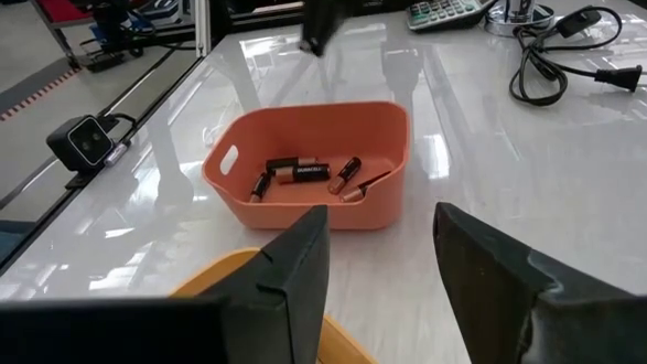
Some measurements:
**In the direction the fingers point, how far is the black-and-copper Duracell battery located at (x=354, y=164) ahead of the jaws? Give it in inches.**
7.8

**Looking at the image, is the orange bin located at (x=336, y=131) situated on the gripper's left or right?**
left

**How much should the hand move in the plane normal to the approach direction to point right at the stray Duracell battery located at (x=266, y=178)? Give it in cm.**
left by 8.7, down by 6.8

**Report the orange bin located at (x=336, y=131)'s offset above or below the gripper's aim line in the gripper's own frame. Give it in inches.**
down by 1.2

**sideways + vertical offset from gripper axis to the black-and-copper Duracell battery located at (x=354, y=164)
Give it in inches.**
left by 0.3, down by 2.1

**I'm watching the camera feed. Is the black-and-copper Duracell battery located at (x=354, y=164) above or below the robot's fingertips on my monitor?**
above

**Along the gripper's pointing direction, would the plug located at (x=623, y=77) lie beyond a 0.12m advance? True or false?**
true

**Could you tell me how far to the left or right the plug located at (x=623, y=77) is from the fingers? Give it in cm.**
right by 25.9

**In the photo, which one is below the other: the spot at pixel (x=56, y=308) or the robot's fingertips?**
the spot at pixel (x=56, y=308)

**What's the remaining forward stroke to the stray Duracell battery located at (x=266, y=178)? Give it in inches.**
8.0

